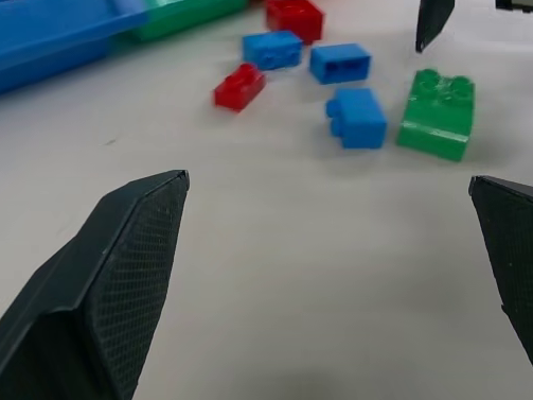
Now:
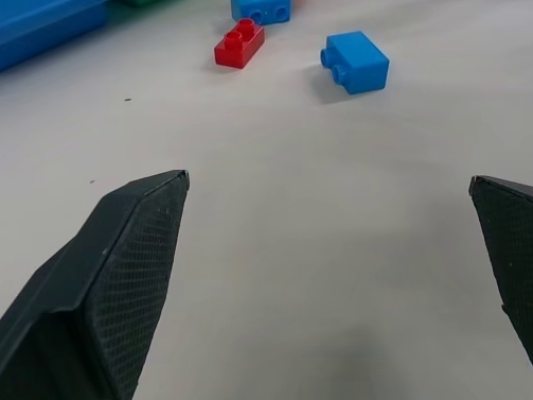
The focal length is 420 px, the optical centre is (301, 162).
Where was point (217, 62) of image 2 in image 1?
[216, 103]
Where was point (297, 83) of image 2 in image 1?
[294, 132]
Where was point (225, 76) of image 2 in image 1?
[223, 118]
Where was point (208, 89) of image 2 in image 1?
[203, 131]
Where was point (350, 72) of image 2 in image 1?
[347, 127]
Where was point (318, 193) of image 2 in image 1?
[305, 252]
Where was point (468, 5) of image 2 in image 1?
[470, 66]
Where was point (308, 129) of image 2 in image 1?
[301, 182]
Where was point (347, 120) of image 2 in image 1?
[341, 175]
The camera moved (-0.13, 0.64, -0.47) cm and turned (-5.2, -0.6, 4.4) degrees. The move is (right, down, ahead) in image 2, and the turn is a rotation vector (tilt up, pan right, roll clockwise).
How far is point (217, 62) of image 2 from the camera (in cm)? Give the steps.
In image 1: (216, 103)
Lens distortion: small
Without the rotation = (216, 103) rotated by (5.2, 0.6, -4.4) degrees = (213, 70)
Shift in y = 70 - 62 = 8 px, too small to triangulate
Depth by eye: about 22.4 cm
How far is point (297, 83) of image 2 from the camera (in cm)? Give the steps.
In image 1: (294, 132)
Lens distortion: small
Without the rotation = (294, 132) rotated by (5.2, 0.6, -4.4) degrees = (295, 94)
Shift in y = 94 - 83 = 11 px
Pixels from centre = 94 - 162 = -68 px
Depth = (focal length * move down - pixels from centre * move ahead) / shift = (420 * 0.64 - (-68) * (-0.47)) / 11 = (268.8 - 31.96) / 11 = 236.84 / 11 = 21.5 cm
